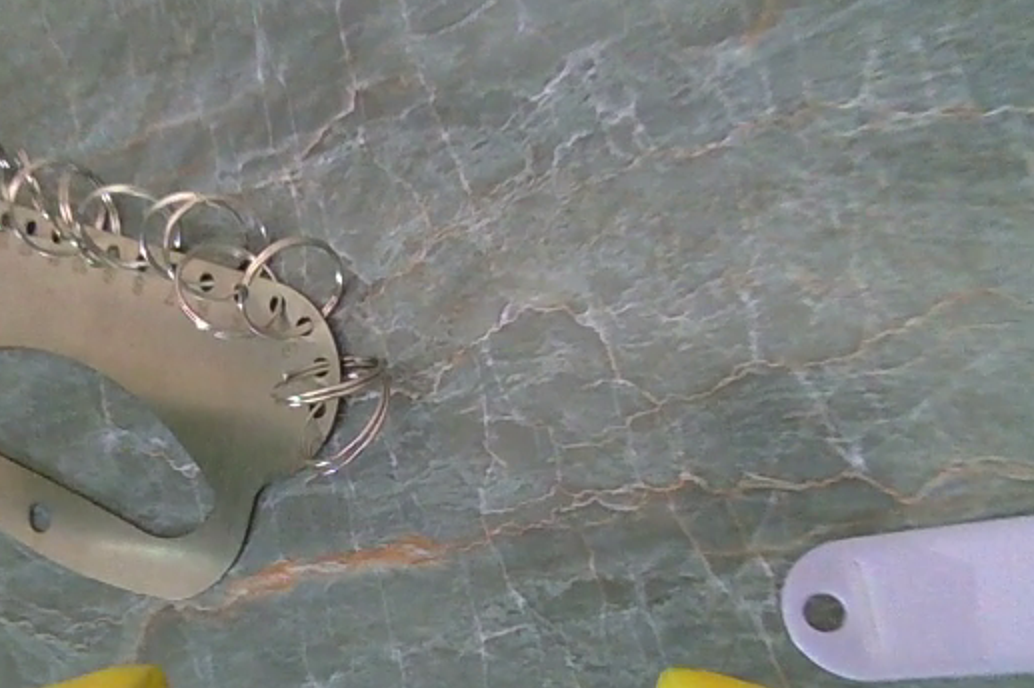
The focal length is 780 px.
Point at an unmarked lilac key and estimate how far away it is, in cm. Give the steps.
Pixel: (945, 597)
Opposite edges: (909, 531), (916, 679)
Size in pixels = √((916 - 909)² + (679 - 531)²) = 148 px
Actual size ≈ 2.2 cm
Depth = focal length × actual size / size in pixels = 780 × 2.2 / 148 = 11.6 cm
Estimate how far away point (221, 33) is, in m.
0.179
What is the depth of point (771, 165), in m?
0.130
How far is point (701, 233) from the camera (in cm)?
13.4
